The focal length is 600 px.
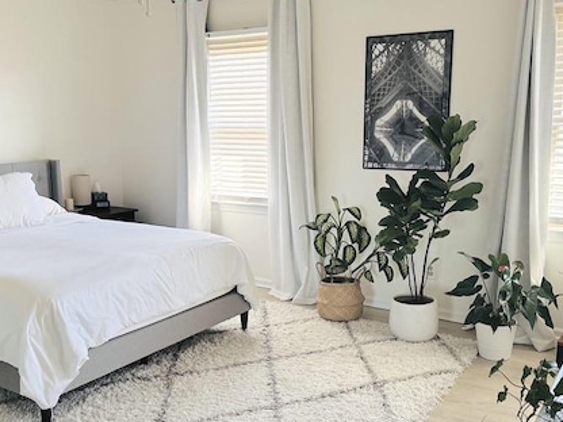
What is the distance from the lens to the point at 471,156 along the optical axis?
4.05 metres

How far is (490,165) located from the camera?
3.98 metres

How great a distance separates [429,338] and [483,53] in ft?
6.27

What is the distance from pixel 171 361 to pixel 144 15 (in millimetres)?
3282

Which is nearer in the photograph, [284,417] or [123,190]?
[284,417]

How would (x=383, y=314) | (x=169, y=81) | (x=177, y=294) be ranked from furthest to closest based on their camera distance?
1. (x=169, y=81)
2. (x=383, y=314)
3. (x=177, y=294)

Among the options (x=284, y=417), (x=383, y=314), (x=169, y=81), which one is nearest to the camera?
(x=284, y=417)

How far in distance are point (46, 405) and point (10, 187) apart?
79.8 inches

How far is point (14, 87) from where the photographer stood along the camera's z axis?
482cm

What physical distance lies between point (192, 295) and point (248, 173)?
1772mm

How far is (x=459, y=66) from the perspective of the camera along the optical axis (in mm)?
4029

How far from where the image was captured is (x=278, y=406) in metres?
3.04

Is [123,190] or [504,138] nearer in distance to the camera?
[504,138]

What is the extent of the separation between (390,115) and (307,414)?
2278 mm

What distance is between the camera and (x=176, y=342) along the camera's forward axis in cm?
363

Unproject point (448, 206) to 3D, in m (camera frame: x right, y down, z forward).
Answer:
(1.20, -0.03, 4.27)

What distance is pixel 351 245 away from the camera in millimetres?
4424

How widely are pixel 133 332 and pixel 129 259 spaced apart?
0.41m

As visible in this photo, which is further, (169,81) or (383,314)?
(169,81)

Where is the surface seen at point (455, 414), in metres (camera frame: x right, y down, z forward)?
(0.87, 1.02, 2.96)

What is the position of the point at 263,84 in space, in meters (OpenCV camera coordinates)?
(-0.15, -1.04, 4.94)

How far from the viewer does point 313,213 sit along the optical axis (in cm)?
464

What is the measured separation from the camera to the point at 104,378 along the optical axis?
336 cm
